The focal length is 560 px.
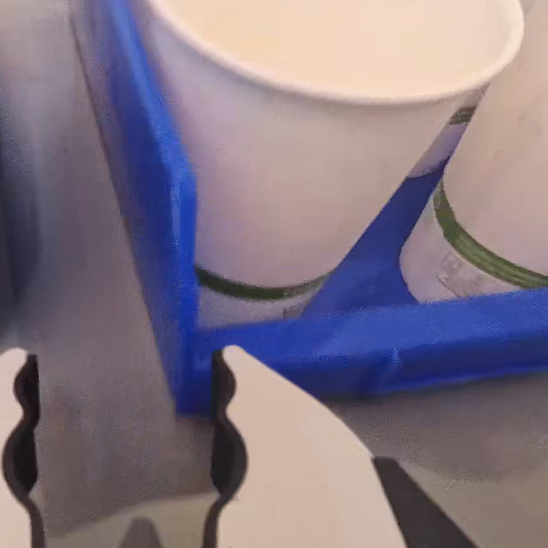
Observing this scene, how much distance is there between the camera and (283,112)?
134 millimetres

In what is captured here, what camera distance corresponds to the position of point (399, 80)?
181 mm

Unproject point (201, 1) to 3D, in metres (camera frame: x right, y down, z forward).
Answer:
(-0.023, -0.070, 0.168)

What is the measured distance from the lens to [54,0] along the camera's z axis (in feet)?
1.148

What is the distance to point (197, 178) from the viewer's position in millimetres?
157

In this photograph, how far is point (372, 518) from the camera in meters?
0.081

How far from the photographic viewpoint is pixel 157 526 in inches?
6.43

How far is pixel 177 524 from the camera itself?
0.165 m

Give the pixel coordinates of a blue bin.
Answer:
(142, 132)

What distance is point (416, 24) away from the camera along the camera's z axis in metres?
0.182
